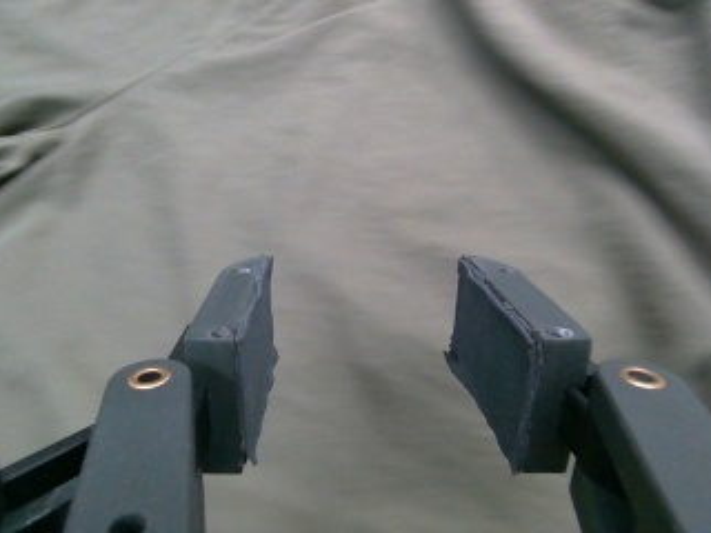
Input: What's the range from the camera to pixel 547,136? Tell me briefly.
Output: The camera sees pixel 547,136 at a depth of 7.9 inches.
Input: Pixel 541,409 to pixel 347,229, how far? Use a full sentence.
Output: The segment joining pixel 541,409 and pixel 347,229 has a length of 4.6 inches.
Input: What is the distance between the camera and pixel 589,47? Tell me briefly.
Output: Pixel 589,47 is at a depth of 9.2 inches.
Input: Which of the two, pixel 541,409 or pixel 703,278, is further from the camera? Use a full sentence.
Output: Depth comparison of pixel 541,409 and pixel 703,278: the farther is pixel 703,278.
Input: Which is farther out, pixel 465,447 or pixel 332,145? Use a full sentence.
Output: Between pixel 465,447 and pixel 332,145, the object deeper in the scene is pixel 332,145.
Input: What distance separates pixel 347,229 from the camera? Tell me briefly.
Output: The picture puts pixel 347,229 at a depth of 7.1 inches.
